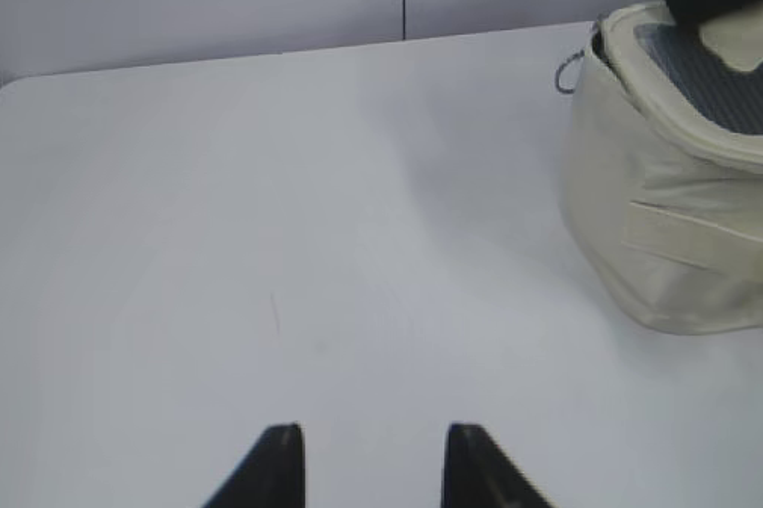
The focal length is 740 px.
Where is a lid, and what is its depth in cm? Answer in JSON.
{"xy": [739, 88], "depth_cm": 39.0}
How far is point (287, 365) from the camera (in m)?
0.46
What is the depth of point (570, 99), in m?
0.65
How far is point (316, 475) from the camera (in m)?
0.41
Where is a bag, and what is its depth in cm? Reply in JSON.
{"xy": [703, 164], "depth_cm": 36.5}
